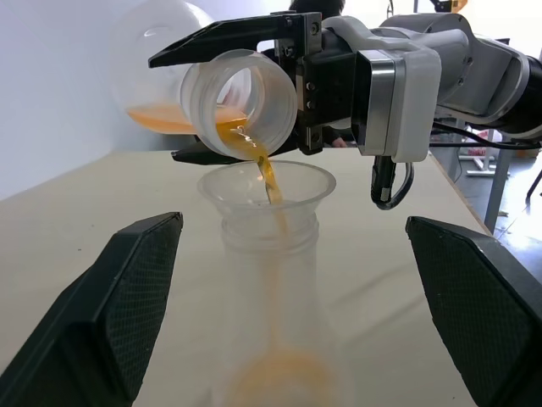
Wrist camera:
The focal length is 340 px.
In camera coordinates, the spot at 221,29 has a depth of 145 millimetres.
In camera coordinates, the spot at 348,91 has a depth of 159 millimetres.
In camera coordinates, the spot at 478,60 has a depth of 232 millimetres.
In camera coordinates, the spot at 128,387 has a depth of 65 millimetres.
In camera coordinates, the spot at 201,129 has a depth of 163 millimetres.
